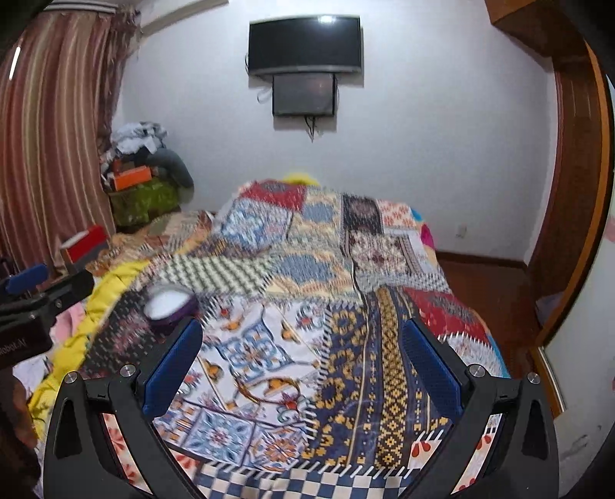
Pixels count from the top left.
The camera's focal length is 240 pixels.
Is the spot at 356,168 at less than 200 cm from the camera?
yes
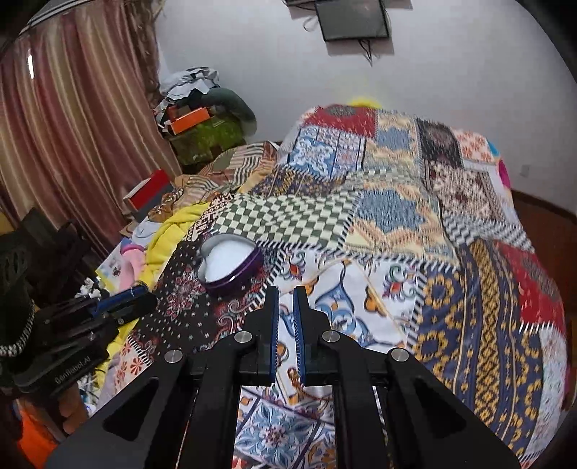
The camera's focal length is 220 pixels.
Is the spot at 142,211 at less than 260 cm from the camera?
yes
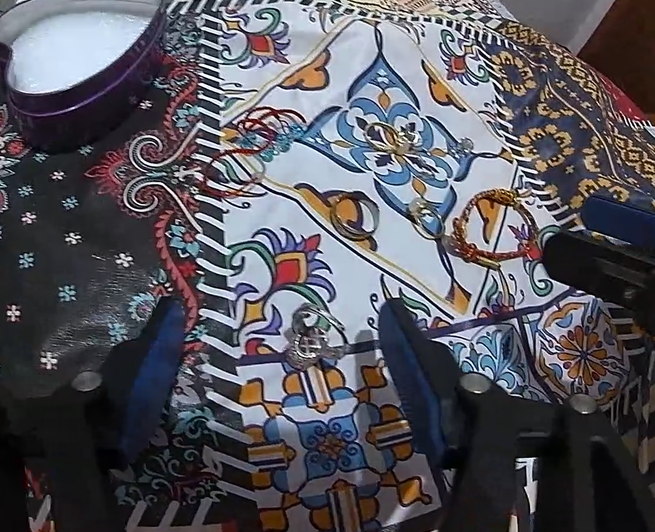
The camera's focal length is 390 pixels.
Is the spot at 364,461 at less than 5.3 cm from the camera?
no
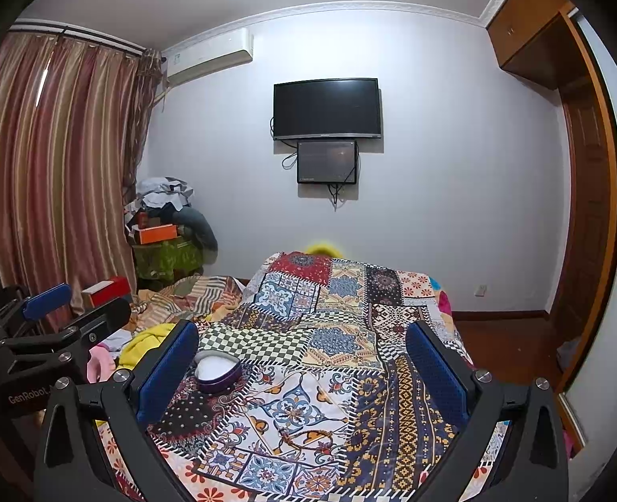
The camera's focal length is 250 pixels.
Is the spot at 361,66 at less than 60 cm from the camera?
no
